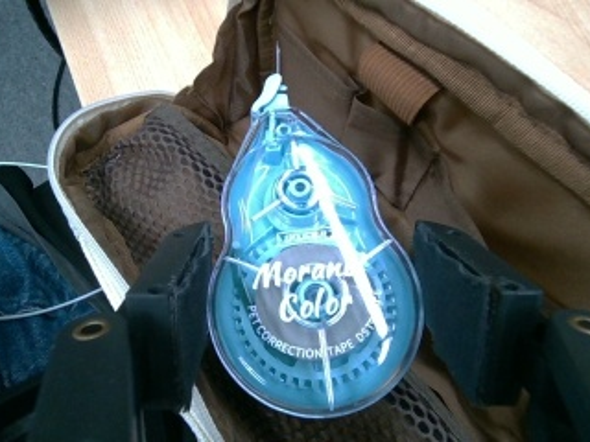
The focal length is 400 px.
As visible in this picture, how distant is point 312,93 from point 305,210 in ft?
0.333

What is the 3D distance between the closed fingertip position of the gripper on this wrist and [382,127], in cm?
6.1

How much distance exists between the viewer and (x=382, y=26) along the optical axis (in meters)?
0.118

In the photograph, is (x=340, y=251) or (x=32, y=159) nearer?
(x=340, y=251)

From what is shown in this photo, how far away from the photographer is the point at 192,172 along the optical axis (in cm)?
14.6

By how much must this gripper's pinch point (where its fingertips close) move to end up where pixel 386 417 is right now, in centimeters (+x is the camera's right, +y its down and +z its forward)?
(2.3, 5.3, 0.9)

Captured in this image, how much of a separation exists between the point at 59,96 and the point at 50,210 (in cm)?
78.4

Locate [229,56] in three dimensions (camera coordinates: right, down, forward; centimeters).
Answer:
(-2.9, -7.2, 17.4)

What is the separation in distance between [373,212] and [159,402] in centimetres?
5.5

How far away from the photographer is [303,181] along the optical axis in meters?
0.086

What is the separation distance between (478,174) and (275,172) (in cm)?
7.1

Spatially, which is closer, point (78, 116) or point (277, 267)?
point (277, 267)

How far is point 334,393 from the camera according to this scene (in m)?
0.077

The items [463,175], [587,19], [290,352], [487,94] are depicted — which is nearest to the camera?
[290,352]

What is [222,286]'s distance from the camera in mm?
82

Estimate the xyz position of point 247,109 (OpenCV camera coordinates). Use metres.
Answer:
(-0.024, -0.057, 0.204)

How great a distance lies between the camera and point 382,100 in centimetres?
12.9

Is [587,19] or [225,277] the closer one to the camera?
[225,277]

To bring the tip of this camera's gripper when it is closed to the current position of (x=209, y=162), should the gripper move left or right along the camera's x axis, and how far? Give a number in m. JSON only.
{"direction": "left", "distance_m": 0.036}

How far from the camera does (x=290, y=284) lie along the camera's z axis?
7.8 cm

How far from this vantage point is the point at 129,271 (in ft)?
0.417

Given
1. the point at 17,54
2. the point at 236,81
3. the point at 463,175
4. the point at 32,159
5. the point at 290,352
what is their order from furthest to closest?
the point at 17,54 > the point at 32,159 > the point at 236,81 > the point at 463,175 > the point at 290,352

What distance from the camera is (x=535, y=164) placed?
107 mm

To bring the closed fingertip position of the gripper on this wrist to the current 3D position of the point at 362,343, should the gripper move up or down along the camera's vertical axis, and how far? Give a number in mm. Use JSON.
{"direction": "down", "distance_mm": 17}

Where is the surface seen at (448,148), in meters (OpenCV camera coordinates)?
(0.049, -0.023, 0.130)

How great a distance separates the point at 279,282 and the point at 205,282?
0.018m

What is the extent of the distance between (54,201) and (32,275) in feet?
0.219
